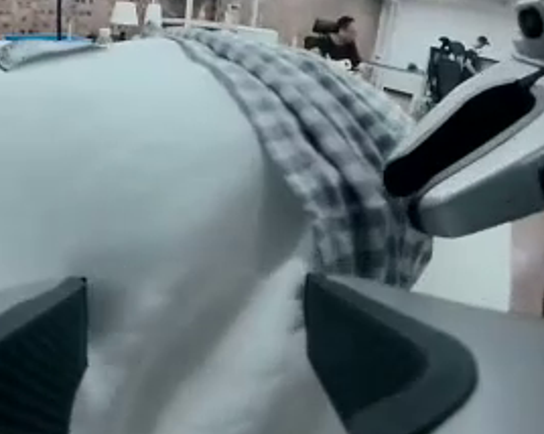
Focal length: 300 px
Depth-wise, of the spot at pixel (x=413, y=59) and the spot at pixel (x=238, y=3), the nearer is the spot at pixel (x=238, y=3).
The distance from the camera to the spot at pixel (x=270, y=3) is 361 centimeters.
Taking depth into account, the spot at pixel (x=270, y=3) and the spot at pixel (x=478, y=213) are 454 centimeters apart.
In camera coordinates, the spot at pixel (x=478, y=213) has a depth of 13 centimeters.
